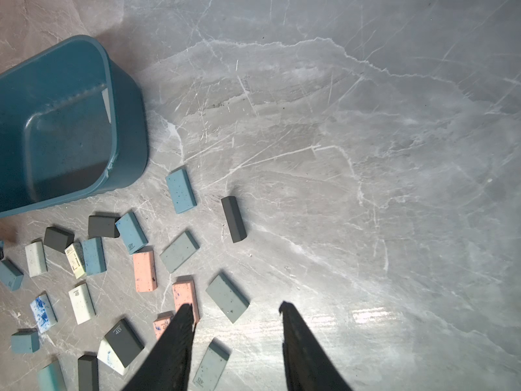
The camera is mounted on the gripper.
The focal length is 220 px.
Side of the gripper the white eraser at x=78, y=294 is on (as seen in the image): left
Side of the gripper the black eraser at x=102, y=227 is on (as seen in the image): left
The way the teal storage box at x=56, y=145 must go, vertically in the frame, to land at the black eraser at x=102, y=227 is down.
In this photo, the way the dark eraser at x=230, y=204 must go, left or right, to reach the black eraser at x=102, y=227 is left.
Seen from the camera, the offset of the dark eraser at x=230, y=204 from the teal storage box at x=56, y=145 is 10.3 inches right, 3.0 inches down and 3.9 inches back.
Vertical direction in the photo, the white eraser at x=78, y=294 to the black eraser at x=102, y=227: up.
